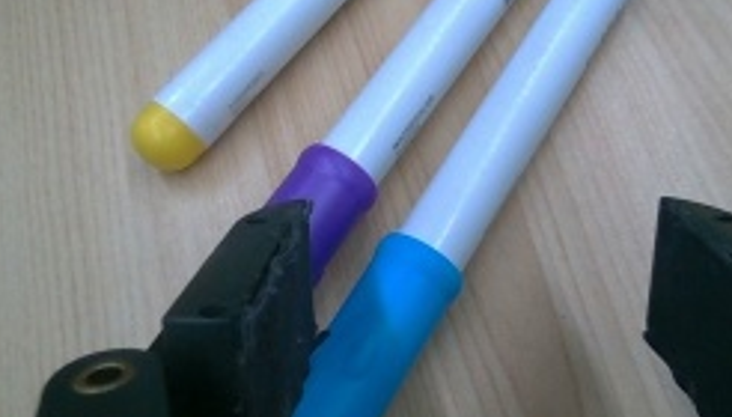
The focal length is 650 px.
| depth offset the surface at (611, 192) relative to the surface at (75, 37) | -3.6 centimeters |
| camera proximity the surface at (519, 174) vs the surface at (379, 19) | the surface at (519, 174) |
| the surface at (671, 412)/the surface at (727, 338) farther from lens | the surface at (671, 412) |
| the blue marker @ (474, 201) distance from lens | 11.9 centimeters |
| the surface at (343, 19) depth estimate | 15.9 centimeters |
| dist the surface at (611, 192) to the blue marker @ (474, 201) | 3.3 centimeters |
